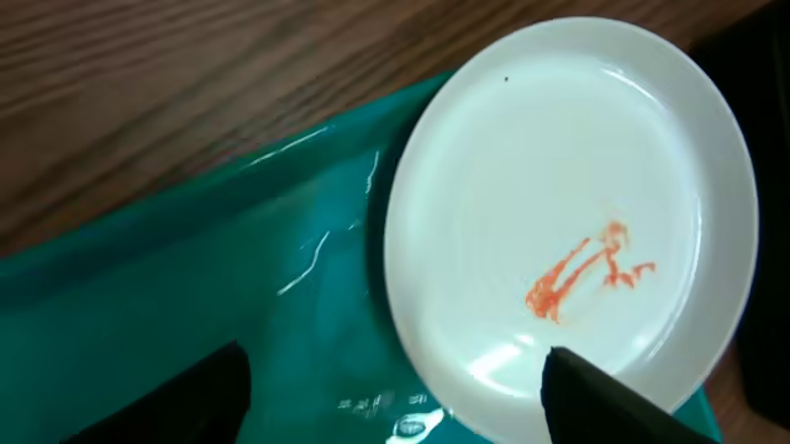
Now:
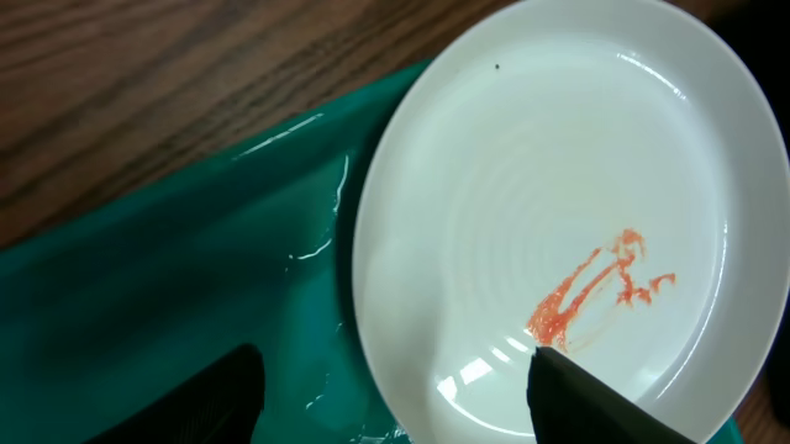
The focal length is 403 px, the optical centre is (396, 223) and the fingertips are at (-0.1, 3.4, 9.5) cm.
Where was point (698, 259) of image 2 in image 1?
[675, 250]
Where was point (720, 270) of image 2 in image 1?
[694, 260]
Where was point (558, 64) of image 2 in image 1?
[558, 78]
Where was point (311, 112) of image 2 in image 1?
[351, 112]
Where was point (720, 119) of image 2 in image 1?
[695, 129]
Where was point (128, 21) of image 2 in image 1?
[208, 34]
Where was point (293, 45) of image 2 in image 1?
[336, 55]
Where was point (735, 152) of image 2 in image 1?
[708, 158]
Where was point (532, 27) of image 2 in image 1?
[537, 47]
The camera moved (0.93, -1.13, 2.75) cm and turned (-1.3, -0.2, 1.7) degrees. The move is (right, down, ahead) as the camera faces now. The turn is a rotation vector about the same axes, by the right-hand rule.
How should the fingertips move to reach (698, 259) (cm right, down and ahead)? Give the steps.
Match in image 1: (675, 250)
Lens distortion: small
Corrected for the turn = (675, 250) rotated by (1.3, 0.2, -1.7) degrees = (677, 233)
Parallax in y = 233 - 259 = -26 px
Pixels from centre = 233 - 223 = 10 px
Depth = (focal length × move down - pixels from centre × move ahead) / parallax = (403 × (-1.13) - 10 × 2.75) / (-26) = (-455.39 - 27.5) / (-26) = -482.89 / (-26) = 18.6 cm
Right of the camera ≈ 14.2 cm
Down from the camera ≈ 1.7 cm
From the fingertips = (right, down, depth) - fingertips = (14.2, 1.7, 18.6) - (-0.1, 3.4, 9.5) = (14.3, -1.7, 9.1) cm
Between the fingers? no
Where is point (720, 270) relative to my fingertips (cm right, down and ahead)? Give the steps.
Match in image 1: (694, 260)
Lens distortion: small
Corrected for the turn = (694, 260) rotated by (1.3, 0.2, -1.7) degrees = (697, 242)
Parallax in y = 242 - 270 = -28 px
Pixels from centre = 242 - 223 = 19 px
Depth = (focal length × move down - pixels from centre × move ahead) / parallax = (403 × (-1.13) - 19 × 2.75) / (-28) = (-455.39 - 52.25) / (-28) = -507.64 / (-28) = 18.1 cm
Right of the camera ≈ 14.8 cm
Down from the camera ≈ 2.2 cm
From the fingertips = (right, down, depth) - fingertips = (14.8, 2.2, 18.1) - (-0.1, 3.4, 9.5) = (14.9, -1.2, 8.6) cm
Between the fingers? no
